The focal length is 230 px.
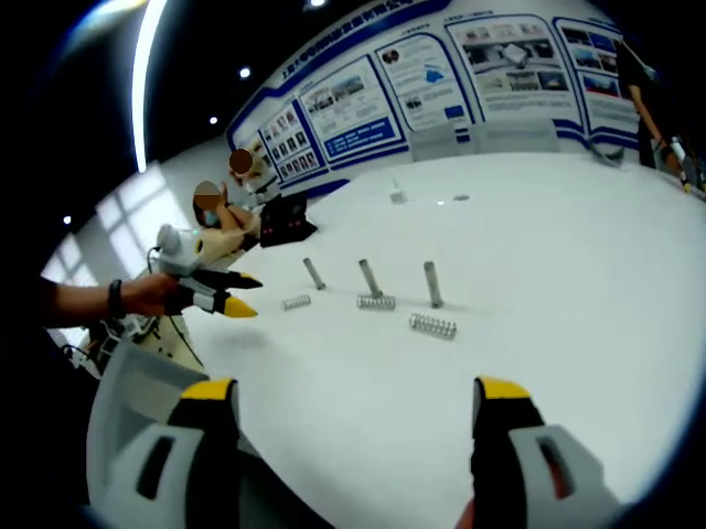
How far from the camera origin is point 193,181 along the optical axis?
3406mm

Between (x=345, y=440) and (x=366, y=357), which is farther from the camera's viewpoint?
(x=366, y=357)

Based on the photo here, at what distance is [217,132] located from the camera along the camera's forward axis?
11.685ft

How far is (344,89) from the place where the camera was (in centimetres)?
195.3

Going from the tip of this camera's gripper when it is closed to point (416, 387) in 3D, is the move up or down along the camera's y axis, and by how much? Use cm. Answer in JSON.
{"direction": "down", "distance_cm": 4.1}

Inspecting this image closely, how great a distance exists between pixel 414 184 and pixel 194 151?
15.682 ft

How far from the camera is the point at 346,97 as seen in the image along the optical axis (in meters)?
2.01

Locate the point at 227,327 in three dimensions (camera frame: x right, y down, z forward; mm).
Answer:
(-253, 107, 396)

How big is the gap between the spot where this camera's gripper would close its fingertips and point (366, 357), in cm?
11.4

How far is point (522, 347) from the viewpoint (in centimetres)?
16.7

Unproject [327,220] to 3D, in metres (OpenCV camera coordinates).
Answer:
(-0.093, -0.163, 0.704)

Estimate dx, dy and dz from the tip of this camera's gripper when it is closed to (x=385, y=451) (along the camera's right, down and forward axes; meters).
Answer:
(0.019, 0.081, 0.019)

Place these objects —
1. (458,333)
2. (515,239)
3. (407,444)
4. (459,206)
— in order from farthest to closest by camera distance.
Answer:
(459,206) > (515,239) > (458,333) > (407,444)

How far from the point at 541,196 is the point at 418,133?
5.783 feet

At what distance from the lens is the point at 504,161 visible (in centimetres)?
65.3

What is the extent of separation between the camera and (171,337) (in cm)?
225.2

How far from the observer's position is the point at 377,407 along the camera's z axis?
0.598 ft

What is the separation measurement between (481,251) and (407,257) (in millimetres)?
119

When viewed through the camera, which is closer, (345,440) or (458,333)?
(345,440)

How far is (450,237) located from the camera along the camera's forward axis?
1.205ft

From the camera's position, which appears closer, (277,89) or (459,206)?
(459,206)

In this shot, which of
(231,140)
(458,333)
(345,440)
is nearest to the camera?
(345,440)

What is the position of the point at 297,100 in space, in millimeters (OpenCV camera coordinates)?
(-782, -2268, 2347)

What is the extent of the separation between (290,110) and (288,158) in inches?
31.27

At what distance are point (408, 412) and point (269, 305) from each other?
32.0 cm

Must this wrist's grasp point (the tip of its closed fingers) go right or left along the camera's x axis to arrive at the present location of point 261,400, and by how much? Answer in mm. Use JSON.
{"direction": "left", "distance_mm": 116}

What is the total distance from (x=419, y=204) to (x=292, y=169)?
128.82 inches
